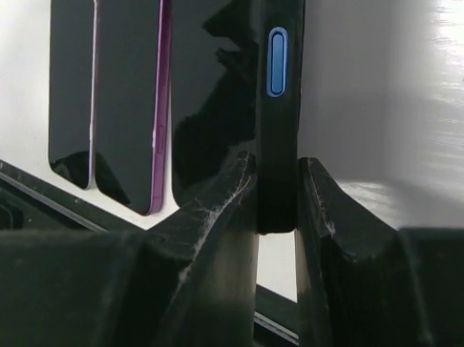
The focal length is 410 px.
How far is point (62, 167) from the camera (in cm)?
32.1
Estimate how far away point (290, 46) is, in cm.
12.0
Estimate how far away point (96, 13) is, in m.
0.28
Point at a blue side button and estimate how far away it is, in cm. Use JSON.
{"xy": [277, 60], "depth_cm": 12.0}
